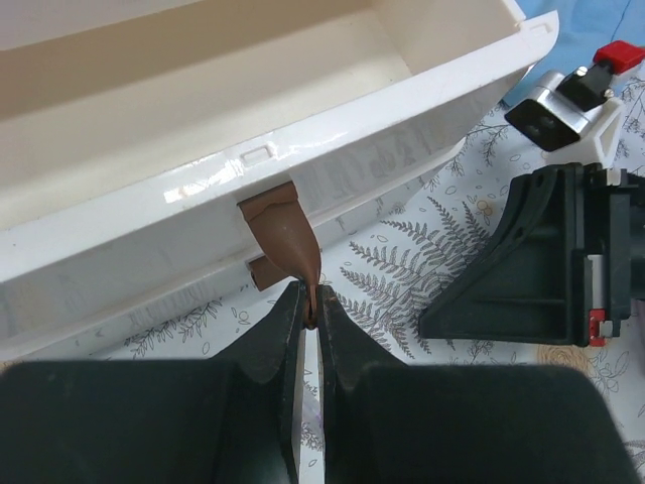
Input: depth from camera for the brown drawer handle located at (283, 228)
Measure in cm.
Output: 13.4 cm
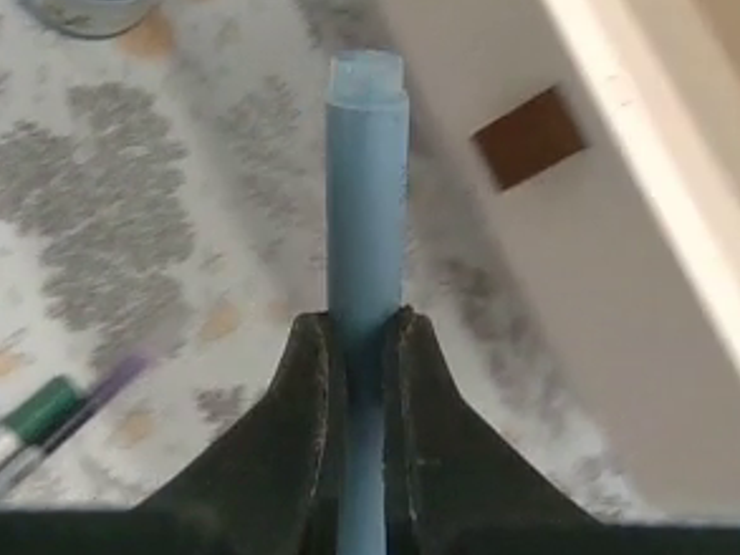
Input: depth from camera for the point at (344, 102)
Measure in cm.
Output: 11.7 cm
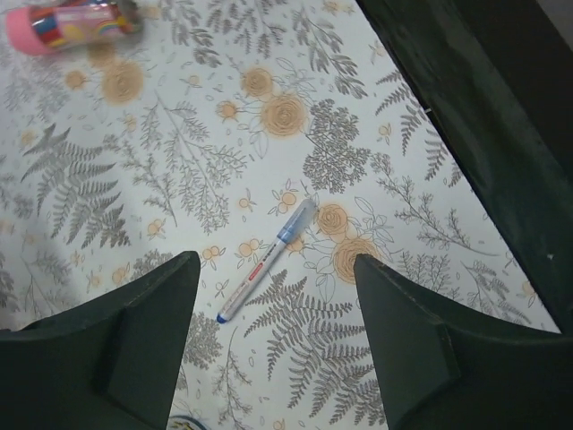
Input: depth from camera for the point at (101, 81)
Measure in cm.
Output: 35.9 cm
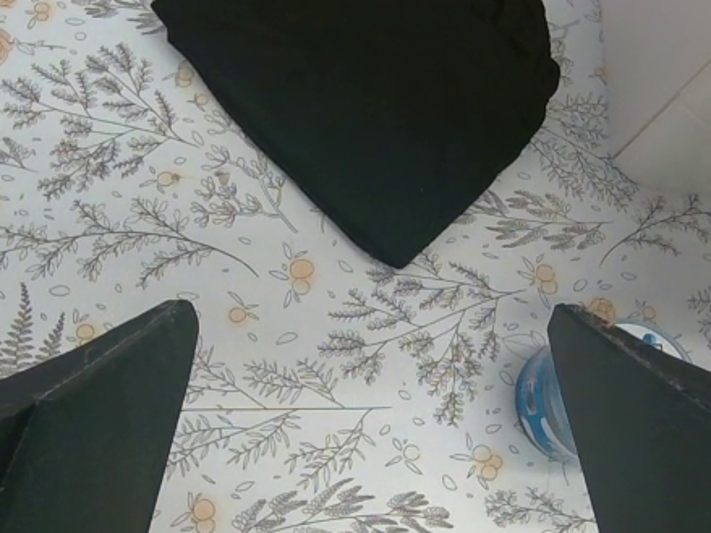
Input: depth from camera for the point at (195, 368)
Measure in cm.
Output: 33.5 cm
